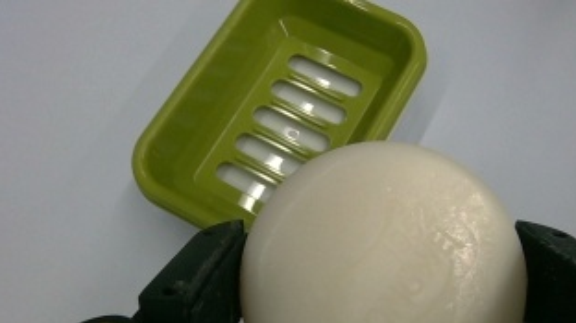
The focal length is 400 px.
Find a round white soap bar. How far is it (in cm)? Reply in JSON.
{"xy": [383, 272], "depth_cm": 7.9}
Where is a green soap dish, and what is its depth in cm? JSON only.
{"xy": [296, 87], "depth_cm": 21.1}
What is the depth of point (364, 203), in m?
0.082
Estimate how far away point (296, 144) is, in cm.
20.2
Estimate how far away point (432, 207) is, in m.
0.082
